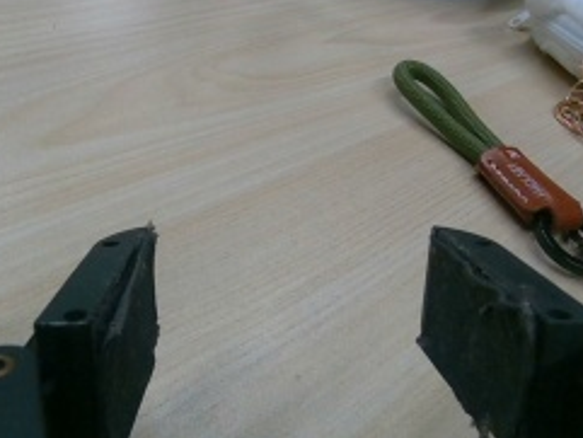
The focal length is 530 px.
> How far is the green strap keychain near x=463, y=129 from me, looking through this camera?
Depth: 21.9 centimetres.
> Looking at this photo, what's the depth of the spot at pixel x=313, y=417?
Maybe 12.5 centimetres.
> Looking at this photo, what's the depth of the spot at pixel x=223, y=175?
It's about 18.0 centimetres away.
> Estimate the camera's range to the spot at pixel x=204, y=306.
Around 14.0 centimetres.
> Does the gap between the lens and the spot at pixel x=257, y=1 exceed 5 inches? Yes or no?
yes
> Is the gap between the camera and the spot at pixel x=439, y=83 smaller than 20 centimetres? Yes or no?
no
